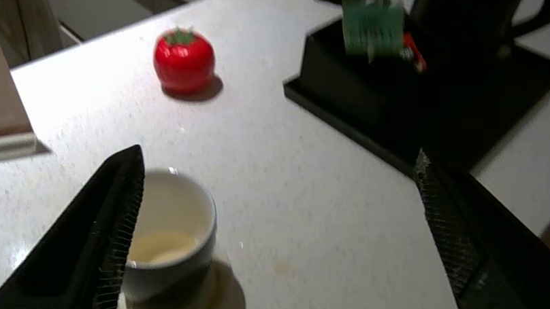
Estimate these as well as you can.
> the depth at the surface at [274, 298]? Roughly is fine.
15 inches
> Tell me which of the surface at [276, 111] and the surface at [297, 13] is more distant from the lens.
the surface at [297, 13]
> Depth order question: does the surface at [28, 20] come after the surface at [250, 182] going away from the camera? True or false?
true
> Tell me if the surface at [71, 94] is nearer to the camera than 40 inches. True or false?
true
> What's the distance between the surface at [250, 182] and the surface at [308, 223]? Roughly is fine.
3 inches
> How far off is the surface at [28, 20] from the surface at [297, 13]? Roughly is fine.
52 inches
